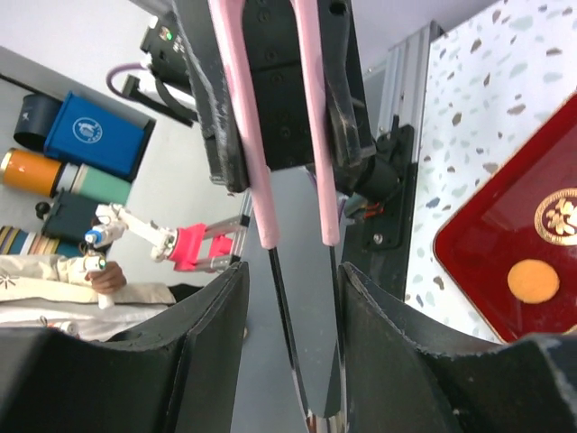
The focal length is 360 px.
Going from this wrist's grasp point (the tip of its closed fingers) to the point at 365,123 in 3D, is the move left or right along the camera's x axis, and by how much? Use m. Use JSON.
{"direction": "right", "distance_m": 0.036}

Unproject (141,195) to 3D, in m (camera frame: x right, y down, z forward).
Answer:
(-0.976, -0.170, 2.232)

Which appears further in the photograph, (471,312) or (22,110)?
(22,110)

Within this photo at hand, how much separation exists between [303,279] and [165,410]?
0.595 m

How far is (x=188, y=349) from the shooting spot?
66 millimetres

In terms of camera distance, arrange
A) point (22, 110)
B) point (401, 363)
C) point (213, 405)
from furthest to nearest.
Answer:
point (22, 110) → point (213, 405) → point (401, 363)

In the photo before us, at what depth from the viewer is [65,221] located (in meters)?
1.943

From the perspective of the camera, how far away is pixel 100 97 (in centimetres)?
206.0

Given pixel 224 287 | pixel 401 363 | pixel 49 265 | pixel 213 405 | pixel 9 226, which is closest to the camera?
pixel 401 363

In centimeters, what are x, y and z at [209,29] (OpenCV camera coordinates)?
(-3.6, -8.0, 14.7)

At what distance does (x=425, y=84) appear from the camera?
0.559 meters

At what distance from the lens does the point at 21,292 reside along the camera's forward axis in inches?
30.03

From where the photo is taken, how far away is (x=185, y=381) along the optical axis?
0.208 feet

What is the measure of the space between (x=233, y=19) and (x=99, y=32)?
2457 mm

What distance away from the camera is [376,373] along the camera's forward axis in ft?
0.261

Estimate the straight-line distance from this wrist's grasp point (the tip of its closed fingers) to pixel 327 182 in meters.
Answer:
0.046

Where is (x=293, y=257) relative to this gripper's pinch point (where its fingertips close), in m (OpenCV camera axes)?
(-0.003, 0.052, 0.556)

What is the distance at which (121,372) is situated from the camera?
0.155 ft

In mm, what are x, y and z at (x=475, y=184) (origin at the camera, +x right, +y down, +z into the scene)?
(218, -46, 427)

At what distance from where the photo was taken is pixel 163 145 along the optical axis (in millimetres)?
2328

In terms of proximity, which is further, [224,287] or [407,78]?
[407,78]

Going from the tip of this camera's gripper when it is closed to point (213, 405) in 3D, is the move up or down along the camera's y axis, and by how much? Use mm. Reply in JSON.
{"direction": "down", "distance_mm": 27}

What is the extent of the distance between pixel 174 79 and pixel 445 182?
1.161 feet

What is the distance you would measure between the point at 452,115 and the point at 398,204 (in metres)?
0.144

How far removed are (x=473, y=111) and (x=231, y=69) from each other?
0.453m

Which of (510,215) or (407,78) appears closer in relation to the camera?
(510,215)

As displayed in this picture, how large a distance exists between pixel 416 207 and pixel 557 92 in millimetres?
202
